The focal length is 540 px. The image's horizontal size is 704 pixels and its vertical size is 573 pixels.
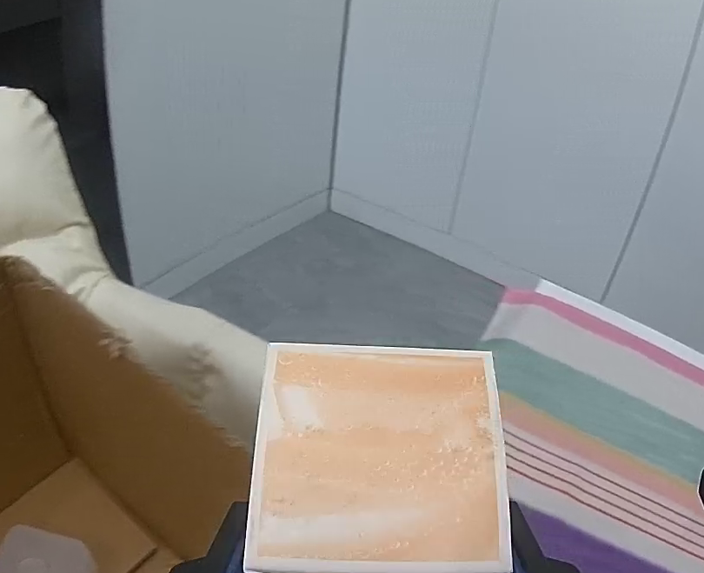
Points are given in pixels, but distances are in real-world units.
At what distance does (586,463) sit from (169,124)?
1041 mm

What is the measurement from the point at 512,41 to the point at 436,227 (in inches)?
23.31

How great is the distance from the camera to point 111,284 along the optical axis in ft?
1.574

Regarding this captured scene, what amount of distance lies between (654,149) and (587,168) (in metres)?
0.179

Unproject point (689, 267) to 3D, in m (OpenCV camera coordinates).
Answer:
(0.814, -0.079, 1.116)

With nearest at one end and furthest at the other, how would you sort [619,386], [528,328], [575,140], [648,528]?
[648,528] → [619,386] → [528,328] → [575,140]

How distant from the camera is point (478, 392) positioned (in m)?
0.105

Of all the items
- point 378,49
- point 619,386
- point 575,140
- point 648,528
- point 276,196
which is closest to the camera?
point 648,528

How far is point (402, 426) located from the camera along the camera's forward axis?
3.96 inches

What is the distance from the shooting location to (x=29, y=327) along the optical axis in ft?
1.103

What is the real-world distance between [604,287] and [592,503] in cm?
102.5

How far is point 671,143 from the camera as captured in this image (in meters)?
1.031

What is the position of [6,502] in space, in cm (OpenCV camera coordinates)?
(-30.7, 17.3, 36.8)

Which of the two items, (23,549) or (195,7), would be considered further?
(195,7)

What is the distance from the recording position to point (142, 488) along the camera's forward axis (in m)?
0.331

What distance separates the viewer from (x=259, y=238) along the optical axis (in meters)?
1.528

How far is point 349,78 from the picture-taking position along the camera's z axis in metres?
1.490

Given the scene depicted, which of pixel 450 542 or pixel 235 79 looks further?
pixel 235 79

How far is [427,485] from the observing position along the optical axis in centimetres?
9.3

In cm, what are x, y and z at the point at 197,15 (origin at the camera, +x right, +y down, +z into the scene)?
(-32.6, -59.3, 100.9)

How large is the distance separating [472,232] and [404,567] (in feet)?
4.741

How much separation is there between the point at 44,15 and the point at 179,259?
1975 millimetres

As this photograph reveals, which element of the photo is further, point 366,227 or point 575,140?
point 366,227
